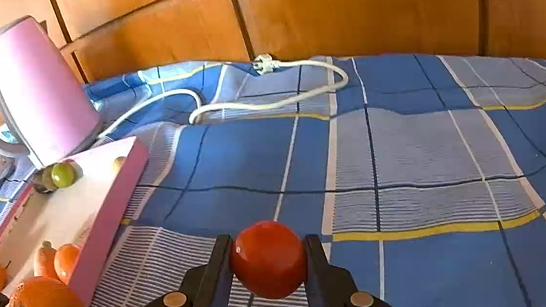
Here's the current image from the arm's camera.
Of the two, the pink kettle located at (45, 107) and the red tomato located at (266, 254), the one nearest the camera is the red tomato.
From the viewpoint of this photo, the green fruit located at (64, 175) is 32.0 cm away.
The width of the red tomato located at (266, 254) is 3.0 cm.
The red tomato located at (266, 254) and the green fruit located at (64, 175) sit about 33.9 cm from each other.
